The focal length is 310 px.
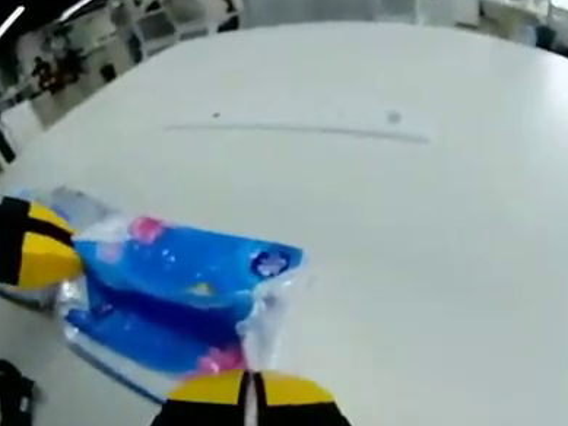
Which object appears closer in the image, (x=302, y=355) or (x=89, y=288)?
(x=302, y=355)

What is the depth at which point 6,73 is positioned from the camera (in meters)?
3.17

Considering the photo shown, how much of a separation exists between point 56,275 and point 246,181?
6.12 inches

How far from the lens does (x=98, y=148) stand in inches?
14.35

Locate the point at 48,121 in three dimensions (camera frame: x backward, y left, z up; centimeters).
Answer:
(-323.9, 318.3, 135.1)

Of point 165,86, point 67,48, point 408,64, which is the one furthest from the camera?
point 67,48

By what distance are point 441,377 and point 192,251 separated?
0.14 meters

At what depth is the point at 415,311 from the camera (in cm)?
14.4

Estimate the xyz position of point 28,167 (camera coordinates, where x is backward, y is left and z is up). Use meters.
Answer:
(-0.406, 0.446, 0.092)

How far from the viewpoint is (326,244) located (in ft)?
0.61

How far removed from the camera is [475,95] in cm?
30.6

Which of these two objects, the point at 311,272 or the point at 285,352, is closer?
the point at 285,352

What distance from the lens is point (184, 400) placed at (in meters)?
0.08

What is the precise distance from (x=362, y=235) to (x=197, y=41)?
879 mm

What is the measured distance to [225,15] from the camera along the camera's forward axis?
7.067ft

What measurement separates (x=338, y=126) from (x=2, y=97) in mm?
5865

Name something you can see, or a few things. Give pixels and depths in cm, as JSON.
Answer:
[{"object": "blue pack", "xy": [181, 280], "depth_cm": 14.8}]

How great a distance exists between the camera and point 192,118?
35.4 centimetres
